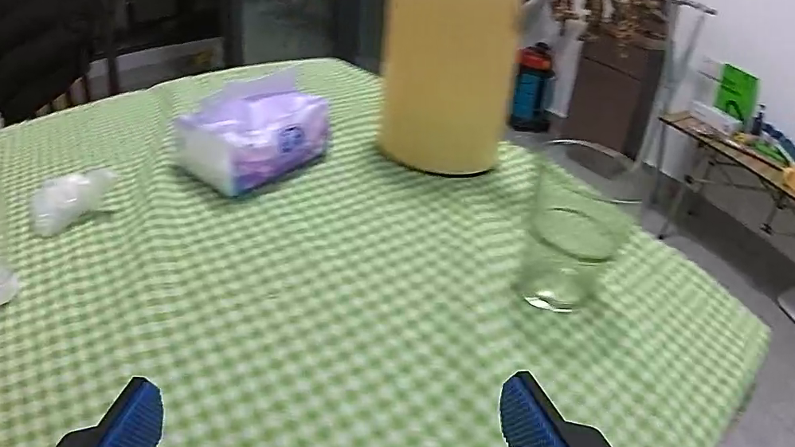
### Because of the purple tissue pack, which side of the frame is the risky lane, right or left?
left

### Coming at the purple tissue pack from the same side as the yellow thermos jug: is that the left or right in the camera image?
right

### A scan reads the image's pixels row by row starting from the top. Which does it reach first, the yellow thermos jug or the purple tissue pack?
the yellow thermos jug

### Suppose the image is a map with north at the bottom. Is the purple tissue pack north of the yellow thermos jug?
yes

